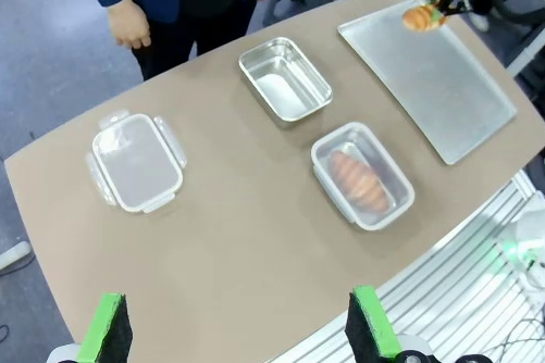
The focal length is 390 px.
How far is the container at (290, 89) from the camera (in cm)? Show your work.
Actual size ≈ 17.8 cm
Edge pixels: (258, 45), (309, 113)
Size in the image = √((309 - 258)² + (113 - 45)²) = 85 px
Depth = focal length · actual size / size in the image = 390 · 17.8 / 85 = 81.7 cm
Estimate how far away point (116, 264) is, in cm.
67.4
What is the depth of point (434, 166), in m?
0.758
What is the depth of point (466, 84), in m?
0.835
